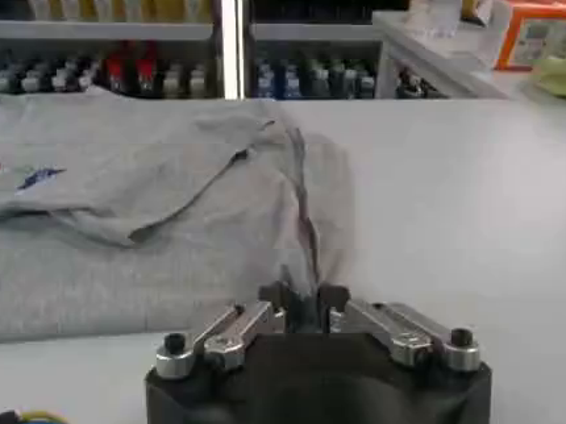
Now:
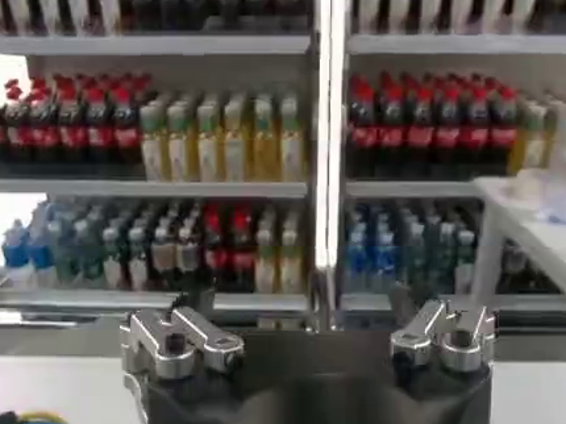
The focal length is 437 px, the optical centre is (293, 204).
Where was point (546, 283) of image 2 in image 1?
hidden
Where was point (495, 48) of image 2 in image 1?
out of view
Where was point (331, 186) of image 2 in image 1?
[234, 20]
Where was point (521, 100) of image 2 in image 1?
out of view
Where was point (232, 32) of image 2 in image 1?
out of view
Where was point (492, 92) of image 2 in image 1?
out of view
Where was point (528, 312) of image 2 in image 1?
hidden
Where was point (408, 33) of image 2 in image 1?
out of view
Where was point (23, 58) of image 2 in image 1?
out of view
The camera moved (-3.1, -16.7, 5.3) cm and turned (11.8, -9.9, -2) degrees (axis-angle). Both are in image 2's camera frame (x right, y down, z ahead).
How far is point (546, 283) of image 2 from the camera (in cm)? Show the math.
Match in image 1: hidden, so can't triangulate
Depth by eye ≈ 120.1 cm
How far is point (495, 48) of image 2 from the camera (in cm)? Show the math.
Match in image 1: out of view, so can't triangulate
Depth by eye ≈ 101.3 cm
